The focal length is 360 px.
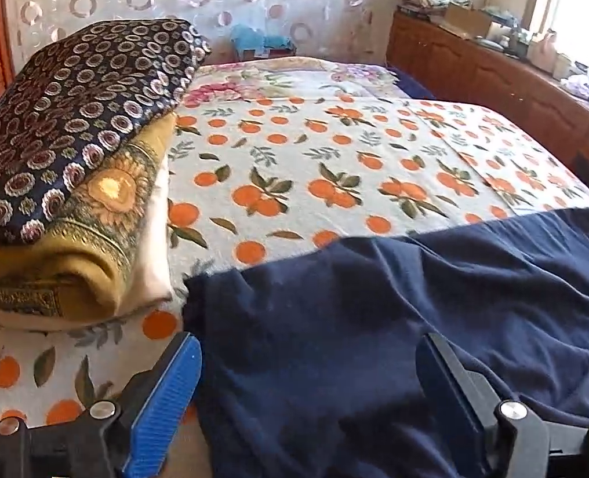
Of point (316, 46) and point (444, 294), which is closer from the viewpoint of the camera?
point (444, 294)

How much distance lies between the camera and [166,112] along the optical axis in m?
0.25

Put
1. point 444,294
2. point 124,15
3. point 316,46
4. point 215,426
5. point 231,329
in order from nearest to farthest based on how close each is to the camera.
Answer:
point 215,426, point 231,329, point 444,294, point 124,15, point 316,46

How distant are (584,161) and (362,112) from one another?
4.032 ft

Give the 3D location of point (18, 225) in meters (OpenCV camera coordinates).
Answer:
(-0.118, -0.007, 0.120)

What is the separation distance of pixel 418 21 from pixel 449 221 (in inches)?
79.96

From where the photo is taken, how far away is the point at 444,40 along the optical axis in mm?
1606

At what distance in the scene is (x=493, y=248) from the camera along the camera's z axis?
23.3 cm

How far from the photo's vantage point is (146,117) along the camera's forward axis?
0.22 metres

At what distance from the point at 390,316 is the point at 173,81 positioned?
0.821 feet

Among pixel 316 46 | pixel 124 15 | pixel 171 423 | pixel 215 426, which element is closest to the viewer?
pixel 171 423

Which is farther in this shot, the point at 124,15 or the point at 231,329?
the point at 124,15

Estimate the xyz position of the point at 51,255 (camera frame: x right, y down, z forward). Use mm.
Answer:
(-115, 7, 142)

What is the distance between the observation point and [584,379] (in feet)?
0.54

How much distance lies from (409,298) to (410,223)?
9.4 centimetres

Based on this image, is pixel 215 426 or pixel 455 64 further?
pixel 455 64

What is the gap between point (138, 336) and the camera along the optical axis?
180 millimetres

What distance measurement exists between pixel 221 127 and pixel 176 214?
14.0 cm

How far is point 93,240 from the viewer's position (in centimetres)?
15.4

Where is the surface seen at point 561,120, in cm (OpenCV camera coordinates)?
(107.8, -49.6, 110.1)

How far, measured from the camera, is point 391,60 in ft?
6.80

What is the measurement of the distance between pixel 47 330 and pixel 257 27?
2045mm

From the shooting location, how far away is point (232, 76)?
1.18 metres
